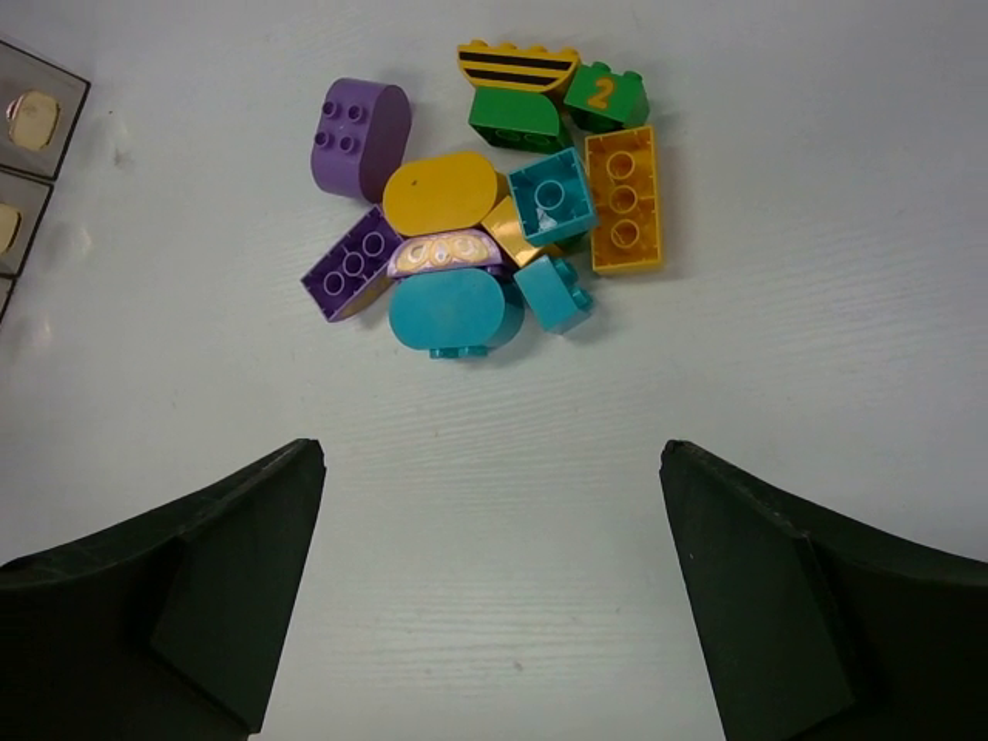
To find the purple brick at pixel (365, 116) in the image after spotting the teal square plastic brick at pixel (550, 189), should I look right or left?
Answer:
left
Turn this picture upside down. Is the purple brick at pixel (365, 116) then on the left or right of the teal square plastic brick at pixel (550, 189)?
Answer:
right
